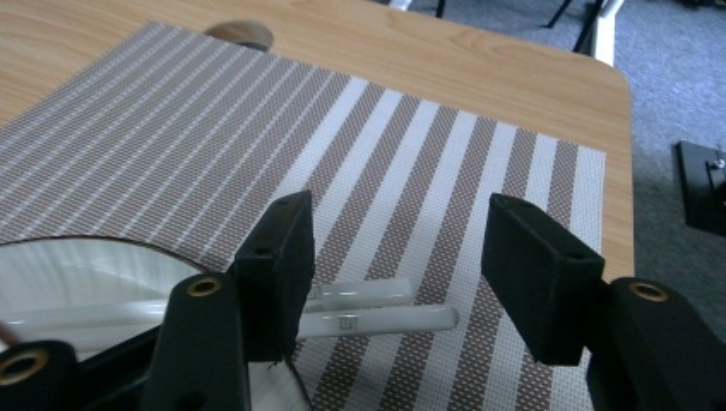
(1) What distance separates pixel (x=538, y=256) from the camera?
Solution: 7.7 cm or so.
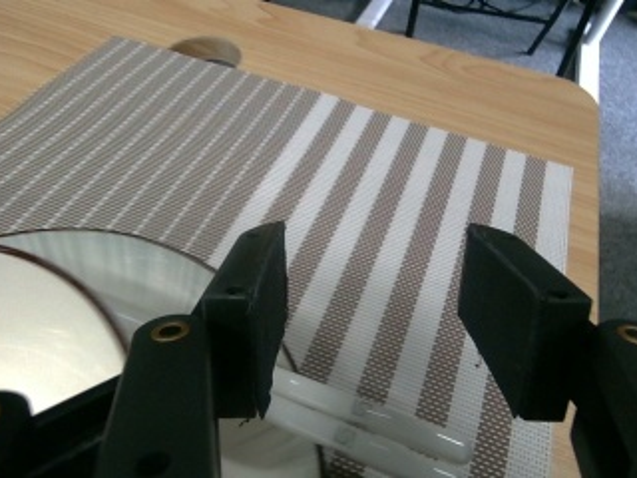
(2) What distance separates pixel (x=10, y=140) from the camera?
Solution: 23.0 cm or so.
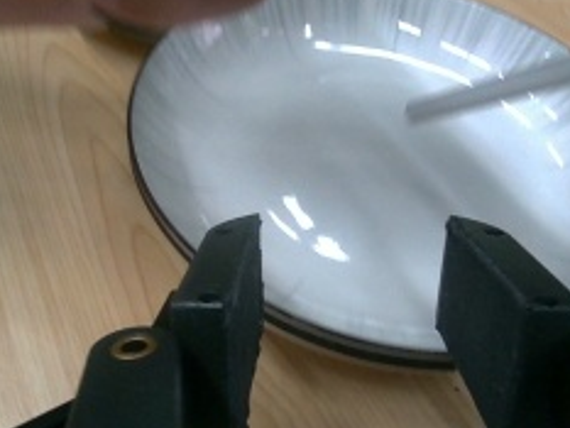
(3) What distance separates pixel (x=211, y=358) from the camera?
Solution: 7.3 cm or so.
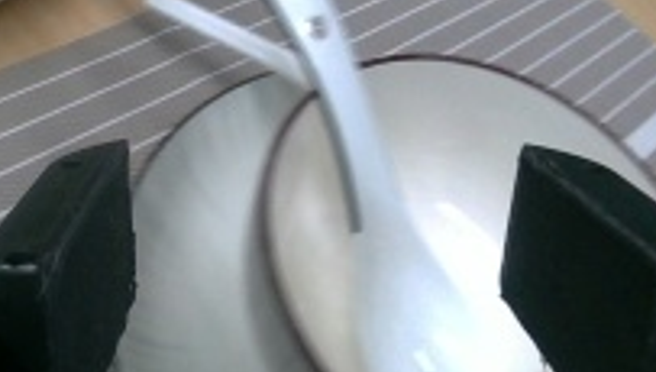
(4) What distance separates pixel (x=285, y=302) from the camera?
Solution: 14.0 cm or so.
